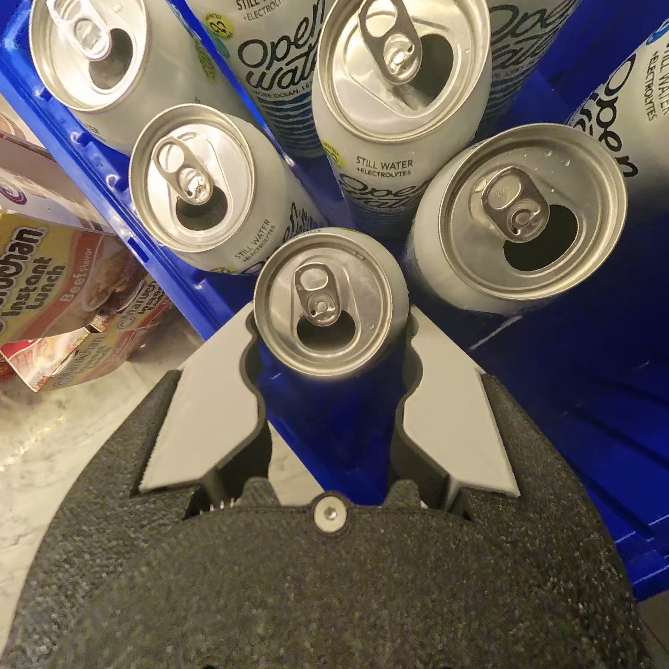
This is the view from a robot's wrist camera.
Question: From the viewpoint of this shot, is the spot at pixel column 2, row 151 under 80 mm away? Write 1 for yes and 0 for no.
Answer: 0

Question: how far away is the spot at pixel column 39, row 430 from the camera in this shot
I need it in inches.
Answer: 16.5 in.

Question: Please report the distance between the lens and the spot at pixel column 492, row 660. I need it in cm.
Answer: 3.7 cm.

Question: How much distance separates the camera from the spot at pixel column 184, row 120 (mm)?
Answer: 109 mm.

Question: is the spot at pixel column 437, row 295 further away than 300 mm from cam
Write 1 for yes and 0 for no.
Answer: 0

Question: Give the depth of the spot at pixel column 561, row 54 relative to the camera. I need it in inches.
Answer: 6.7 in.

